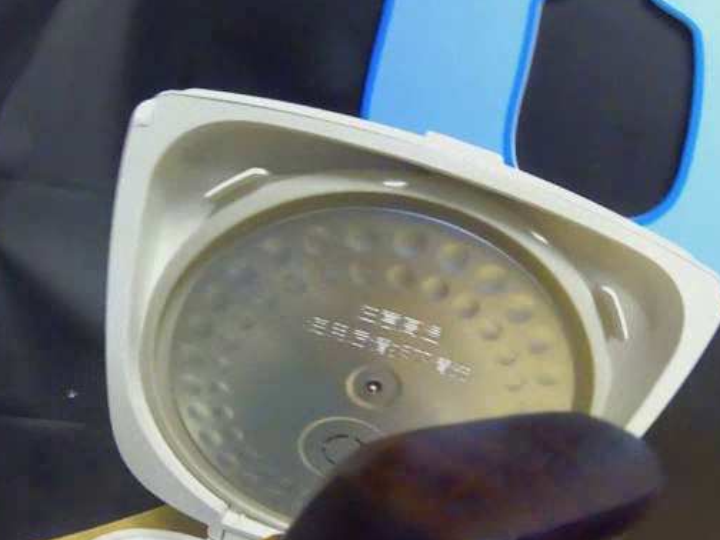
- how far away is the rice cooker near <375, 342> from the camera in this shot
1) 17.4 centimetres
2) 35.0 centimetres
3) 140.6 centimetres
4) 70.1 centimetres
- 1
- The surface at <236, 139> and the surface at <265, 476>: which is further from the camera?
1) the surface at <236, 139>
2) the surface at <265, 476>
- 2
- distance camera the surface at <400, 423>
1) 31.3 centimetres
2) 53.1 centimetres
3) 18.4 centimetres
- 3
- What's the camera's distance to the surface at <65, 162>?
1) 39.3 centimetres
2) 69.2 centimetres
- 1
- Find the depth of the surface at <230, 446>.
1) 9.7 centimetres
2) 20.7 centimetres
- 2
